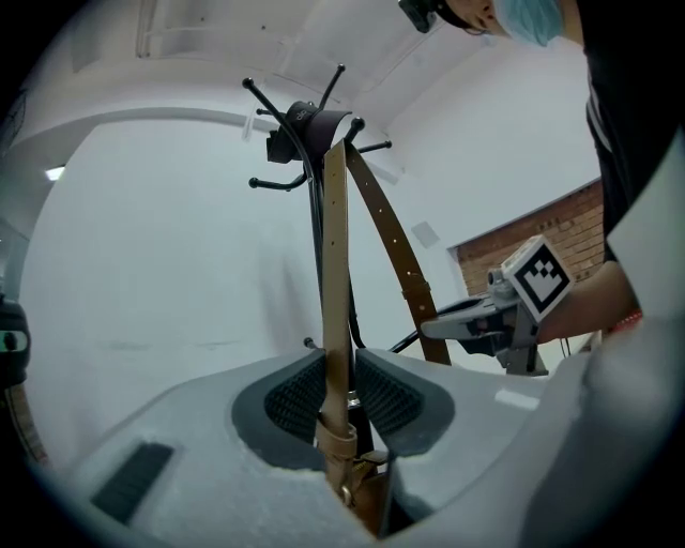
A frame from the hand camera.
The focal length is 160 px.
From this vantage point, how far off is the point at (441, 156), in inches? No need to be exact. The depth is 48 inches.
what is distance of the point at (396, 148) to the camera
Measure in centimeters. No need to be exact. I'd say 155 centimeters.
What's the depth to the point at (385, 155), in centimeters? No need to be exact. About 139 centimeters from the camera.
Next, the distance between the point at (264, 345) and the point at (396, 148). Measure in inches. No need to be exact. Straight line: 85 inches.
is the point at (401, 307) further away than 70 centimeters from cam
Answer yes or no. Yes.
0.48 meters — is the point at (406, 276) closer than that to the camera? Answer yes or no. Yes.
